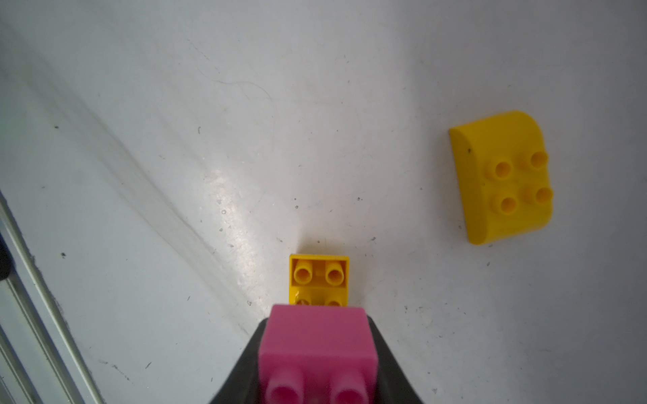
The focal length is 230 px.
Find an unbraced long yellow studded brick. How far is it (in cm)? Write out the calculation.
Location: (319, 276)
Opposite edges: (289, 279), (348, 281)
Apparent size = √((348 - 289)² + (281 - 279)²) = 59 px
Physical size ≈ 3.2 cm
Depth = focal length · physical size / apparent size = 230 · 3.2 / 59 = 12.5 cm
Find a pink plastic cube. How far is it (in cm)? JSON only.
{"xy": [315, 332], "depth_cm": 6.9}
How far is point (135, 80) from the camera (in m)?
0.12
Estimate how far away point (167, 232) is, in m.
0.14
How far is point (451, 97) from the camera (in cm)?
12.2
